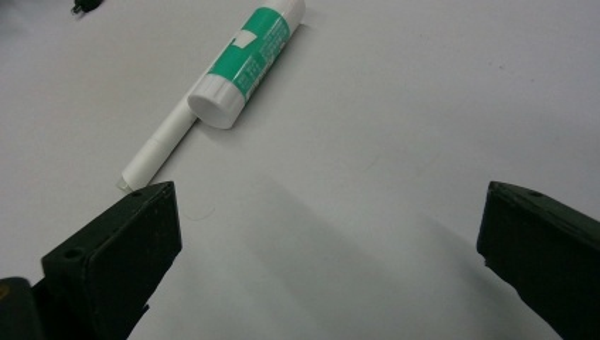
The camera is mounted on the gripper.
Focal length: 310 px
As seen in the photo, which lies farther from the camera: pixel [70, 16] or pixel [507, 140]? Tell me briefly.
My answer is pixel [70, 16].
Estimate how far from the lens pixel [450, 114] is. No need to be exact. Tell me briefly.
Pixel [450, 114] sits about 14 cm away.
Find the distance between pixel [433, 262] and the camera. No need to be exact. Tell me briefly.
I'd say 11 cm.
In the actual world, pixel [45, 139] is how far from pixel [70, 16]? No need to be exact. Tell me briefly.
roughly 16 cm
